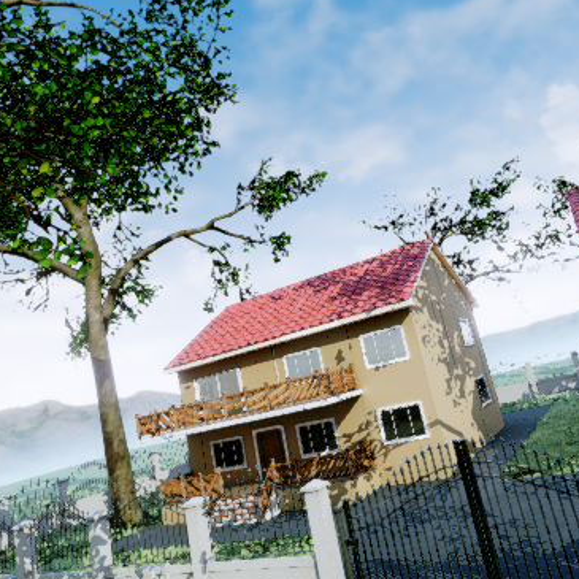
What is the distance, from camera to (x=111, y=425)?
26867 mm

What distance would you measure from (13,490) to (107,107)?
73.4m

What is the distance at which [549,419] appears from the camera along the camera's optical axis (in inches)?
996

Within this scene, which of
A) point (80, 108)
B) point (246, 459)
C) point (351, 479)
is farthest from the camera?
point (246, 459)

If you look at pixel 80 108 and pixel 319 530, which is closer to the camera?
pixel 319 530

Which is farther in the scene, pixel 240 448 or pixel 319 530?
pixel 240 448

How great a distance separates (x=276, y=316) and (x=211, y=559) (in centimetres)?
1390

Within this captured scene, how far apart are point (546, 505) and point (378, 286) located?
10902 mm

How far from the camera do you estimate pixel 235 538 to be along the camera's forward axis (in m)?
18.9

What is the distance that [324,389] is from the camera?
63.5 ft

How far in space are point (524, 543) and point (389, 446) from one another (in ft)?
30.0

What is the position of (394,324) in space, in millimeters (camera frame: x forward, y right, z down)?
(20658, 4384, 1370)

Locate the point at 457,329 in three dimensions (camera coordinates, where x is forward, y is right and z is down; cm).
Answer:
(2506, 857, 194)

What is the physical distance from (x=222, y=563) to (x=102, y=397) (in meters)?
16.9

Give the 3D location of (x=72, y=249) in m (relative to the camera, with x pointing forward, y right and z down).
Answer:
(6.26, -2.49, -0.50)

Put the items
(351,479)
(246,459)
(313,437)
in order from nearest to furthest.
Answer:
(351,479), (313,437), (246,459)

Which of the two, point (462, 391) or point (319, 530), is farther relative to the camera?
point (462, 391)

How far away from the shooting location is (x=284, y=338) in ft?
75.2

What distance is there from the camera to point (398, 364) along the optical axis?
20.5 meters

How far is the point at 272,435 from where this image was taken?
942 inches

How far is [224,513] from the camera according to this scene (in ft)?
71.6

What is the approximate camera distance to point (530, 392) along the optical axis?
113 feet

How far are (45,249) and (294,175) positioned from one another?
114 ft
